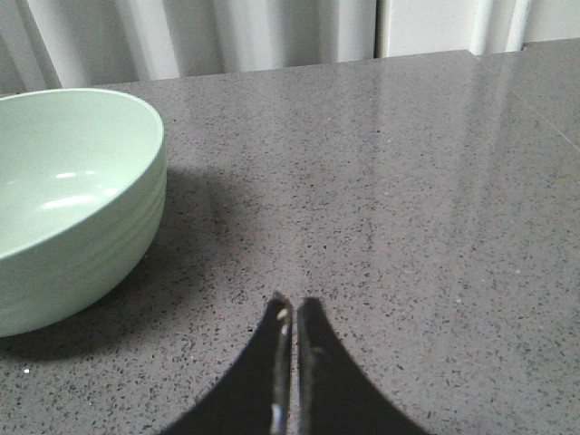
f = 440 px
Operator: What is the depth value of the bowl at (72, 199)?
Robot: 14.0 inches
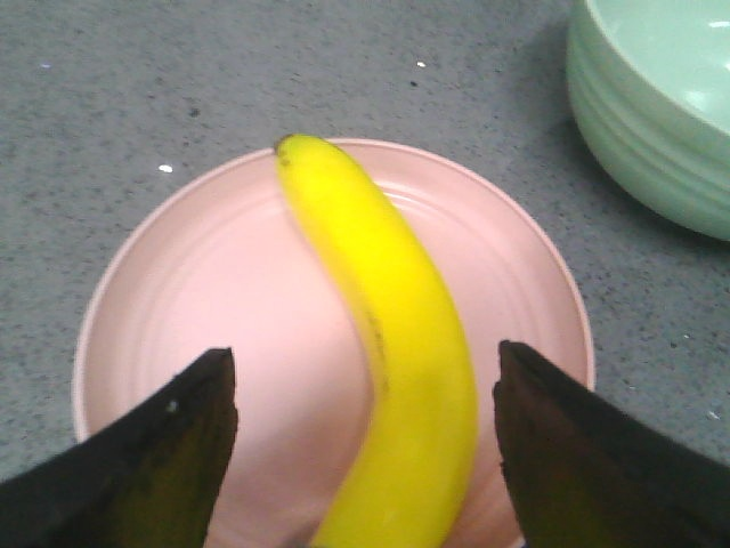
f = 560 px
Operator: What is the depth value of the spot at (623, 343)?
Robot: 10.0 inches
